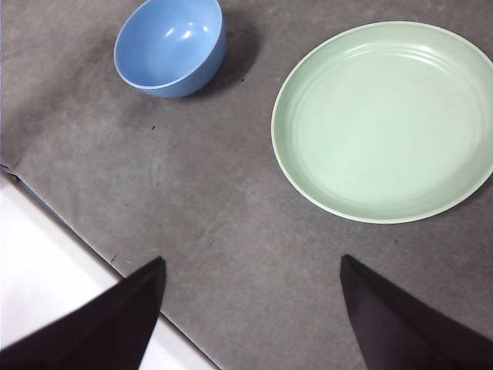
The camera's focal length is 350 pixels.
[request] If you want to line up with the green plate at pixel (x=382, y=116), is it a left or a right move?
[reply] right
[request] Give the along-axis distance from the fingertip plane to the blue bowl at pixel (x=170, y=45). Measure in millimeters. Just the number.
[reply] 371
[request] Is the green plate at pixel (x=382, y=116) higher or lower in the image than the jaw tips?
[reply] higher
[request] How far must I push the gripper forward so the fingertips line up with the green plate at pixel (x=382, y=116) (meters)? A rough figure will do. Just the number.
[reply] 0.23
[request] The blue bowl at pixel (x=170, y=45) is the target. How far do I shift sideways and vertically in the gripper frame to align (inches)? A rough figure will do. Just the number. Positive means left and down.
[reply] (+4, -3)
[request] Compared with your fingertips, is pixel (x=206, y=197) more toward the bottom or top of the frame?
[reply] top
